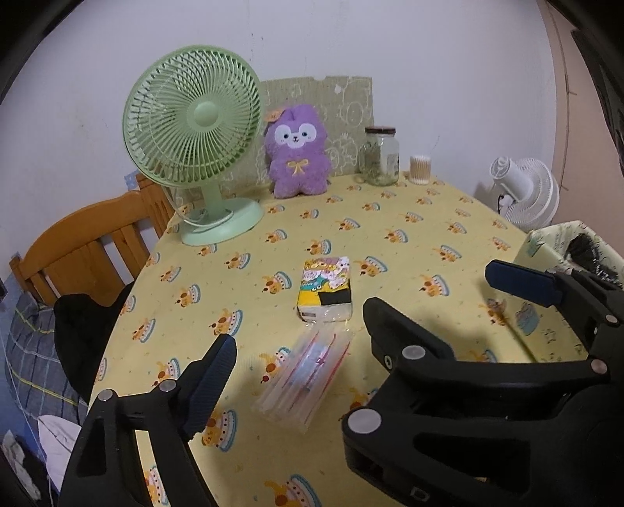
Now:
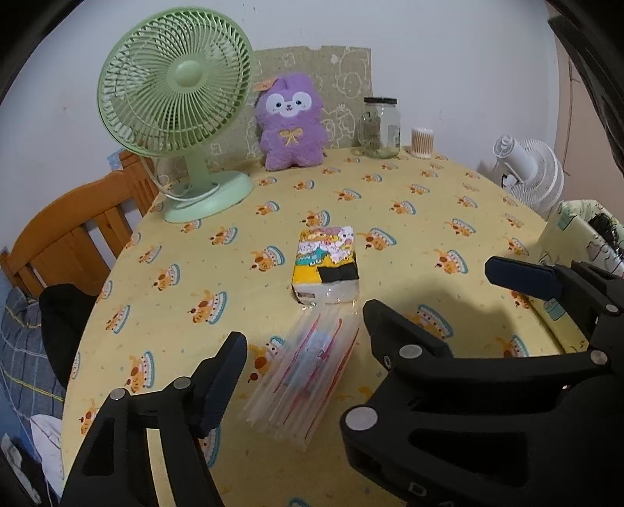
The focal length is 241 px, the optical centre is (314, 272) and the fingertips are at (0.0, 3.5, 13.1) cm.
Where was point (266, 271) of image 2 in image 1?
[275, 293]
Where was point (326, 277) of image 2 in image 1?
[324, 300]
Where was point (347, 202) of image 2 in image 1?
[347, 232]
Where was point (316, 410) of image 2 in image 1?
[313, 402]
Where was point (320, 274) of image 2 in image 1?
[320, 298]
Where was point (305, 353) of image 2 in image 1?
[306, 359]
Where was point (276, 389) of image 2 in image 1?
[283, 386]
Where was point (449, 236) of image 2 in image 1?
[435, 262]
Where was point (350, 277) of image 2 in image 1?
[344, 300]
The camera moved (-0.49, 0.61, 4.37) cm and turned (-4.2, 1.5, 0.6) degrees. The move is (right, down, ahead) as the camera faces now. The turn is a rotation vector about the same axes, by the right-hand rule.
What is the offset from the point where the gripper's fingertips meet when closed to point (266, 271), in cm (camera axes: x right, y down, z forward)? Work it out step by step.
In image 1: (275, 293)
Lens distortion: small
Corrected for the turn = (275, 293) rotated by (4.2, -1.5, -0.6) degrees = (269, 276)
Disparity in y = 276 − 271 = 5 px, too small to triangulate
Depth by eye ≈ 22.6 cm
Right of the camera = (x − centre x) × depth / focal length = (266 − 314) × 22.6 / 241 = -4.5 cm
Down from the camera = (y − centre y) × depth / focal length = (271 − 272) × 22.6 / 241 = -0.1 cm
Offset = (right, down, depth) − fingertips = (-4.5, -0.1, 22.6) − (0.0, 3.5, 13.1) = (-4.5, -3.6, 9.5) cm
Between the fingers? no
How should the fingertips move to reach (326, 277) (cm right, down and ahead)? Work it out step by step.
In image 1: (324, 300)
Lens distortion: small
Corrected for the turn = (324, 300) rotated by (4.2, -1.5, -0.6) degrees = (318, 282)
Disparity in x = 318 − 326 = -8 px, too small to triangulate
Depth by eye ≈ 17.8 cm
Right of the camera = (x − centre x) × depth / focal length = (326 − 314) × 17.8 / 241 = 0.9 cm
Down from the camera = (y − centre y) × depth / focal length = (277 − 272) × 17.8 / 241 = 0.4 cm
Offset = (right, down, depth) − fingertips = (0.9, 0.4, 17.8) − (0.0, 3.5, 13.1) = (0.9, -3.1, 4.7) cm
Between the fingers? no
